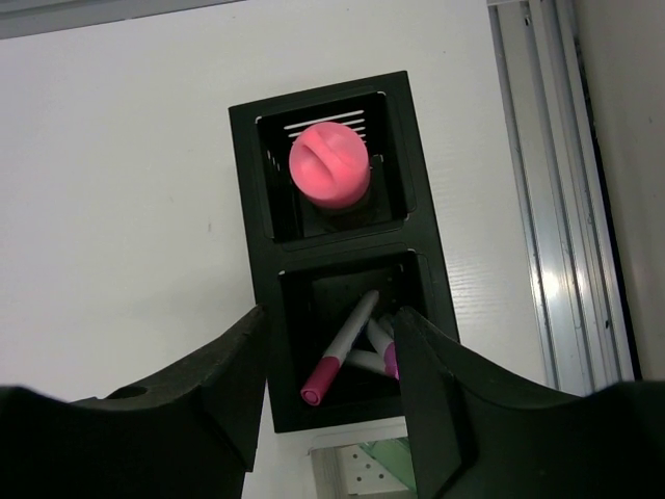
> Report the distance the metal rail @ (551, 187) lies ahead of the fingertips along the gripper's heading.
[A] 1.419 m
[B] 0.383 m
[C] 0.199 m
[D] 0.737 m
C
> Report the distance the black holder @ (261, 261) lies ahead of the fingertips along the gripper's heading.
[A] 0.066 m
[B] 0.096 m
A
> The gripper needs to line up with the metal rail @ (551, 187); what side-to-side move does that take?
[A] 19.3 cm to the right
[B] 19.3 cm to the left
A
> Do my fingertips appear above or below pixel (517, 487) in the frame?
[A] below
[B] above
B
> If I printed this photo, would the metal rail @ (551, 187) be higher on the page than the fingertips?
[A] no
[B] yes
B
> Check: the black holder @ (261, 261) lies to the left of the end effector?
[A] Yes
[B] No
A
